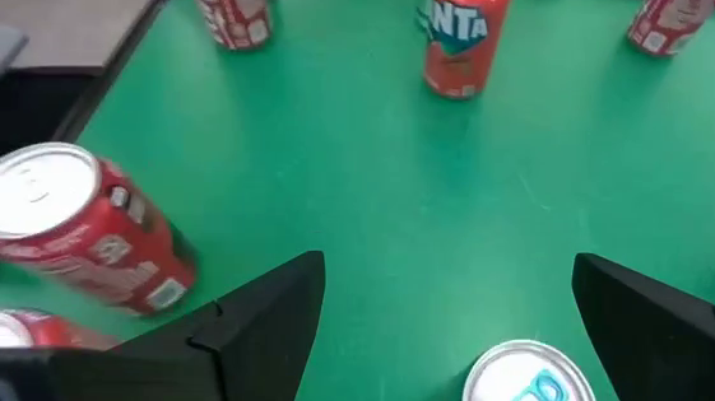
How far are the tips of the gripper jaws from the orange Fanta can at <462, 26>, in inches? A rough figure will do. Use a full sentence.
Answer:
Distance from the claw tips to the orange Fanta can at <462, 26> is estimated at 11 inches.
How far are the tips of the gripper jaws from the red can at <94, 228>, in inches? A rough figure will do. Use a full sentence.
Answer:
Distance from the claw tips to the red can at <94, 228> is estimated at 8 inches.
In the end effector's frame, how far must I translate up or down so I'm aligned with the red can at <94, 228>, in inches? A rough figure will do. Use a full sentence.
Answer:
The TCP, moving up or down in the gripper frame to center on the red can at <94, 228>, needs to go 1 inch down.
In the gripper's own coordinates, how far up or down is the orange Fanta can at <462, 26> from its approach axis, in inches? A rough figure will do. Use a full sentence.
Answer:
The up/down offset of the orange Fanta can at <462, 26> from the tool axis, in the tool frame, is 3 inches up.
